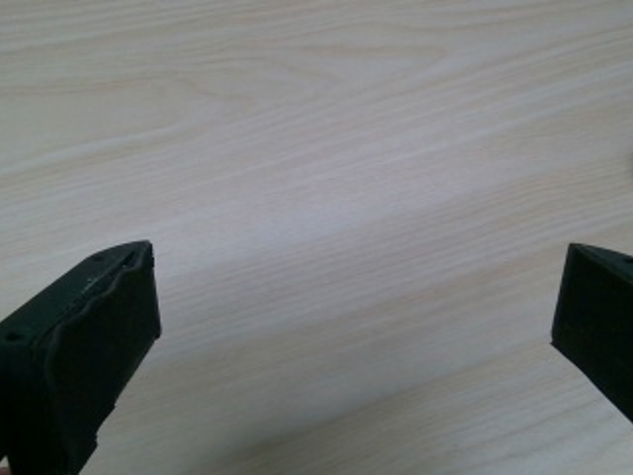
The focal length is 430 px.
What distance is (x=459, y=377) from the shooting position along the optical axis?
13.6cm

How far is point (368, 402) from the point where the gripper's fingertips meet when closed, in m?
0.05

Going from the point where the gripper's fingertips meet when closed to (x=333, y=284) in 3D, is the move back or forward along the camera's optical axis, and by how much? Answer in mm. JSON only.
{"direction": "forward", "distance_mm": 34}

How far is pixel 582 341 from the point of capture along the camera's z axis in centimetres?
8.2

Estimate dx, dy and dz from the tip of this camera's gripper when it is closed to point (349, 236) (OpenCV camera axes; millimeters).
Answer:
(2, -8, 42)

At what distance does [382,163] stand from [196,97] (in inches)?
3.24

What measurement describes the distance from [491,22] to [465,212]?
11.3cm

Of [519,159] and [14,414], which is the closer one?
[14,414]

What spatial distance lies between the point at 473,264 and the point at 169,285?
0.11 meters

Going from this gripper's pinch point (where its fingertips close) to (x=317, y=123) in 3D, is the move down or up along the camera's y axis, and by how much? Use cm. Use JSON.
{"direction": "up", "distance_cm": 5.4}

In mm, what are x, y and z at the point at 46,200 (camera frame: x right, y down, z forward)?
(-98, -13, 155)

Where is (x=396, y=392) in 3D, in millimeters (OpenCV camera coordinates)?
(25, 48, 133)

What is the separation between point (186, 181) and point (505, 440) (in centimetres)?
13.8

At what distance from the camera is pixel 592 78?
199 millimetres

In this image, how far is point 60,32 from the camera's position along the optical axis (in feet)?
0.63

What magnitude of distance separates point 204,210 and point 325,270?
0.162ft

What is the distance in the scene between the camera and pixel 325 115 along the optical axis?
18.0cm

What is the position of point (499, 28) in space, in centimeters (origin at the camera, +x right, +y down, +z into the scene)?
(9.0, -10.3, 21.0)

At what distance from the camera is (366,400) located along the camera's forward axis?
13.1 cm

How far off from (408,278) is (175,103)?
4.63 inches

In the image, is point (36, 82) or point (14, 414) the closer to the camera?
point (14, 414)

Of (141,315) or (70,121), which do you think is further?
(70,121)

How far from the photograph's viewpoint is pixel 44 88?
0.18 m

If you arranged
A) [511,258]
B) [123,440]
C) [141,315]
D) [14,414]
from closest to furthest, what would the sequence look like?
[14,414], [141,315], [123,440], [511,258]

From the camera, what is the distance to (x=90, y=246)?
5.85 inches

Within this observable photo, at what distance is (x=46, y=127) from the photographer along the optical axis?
16.8cm

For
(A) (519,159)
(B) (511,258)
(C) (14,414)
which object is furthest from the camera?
(A) (519,159)
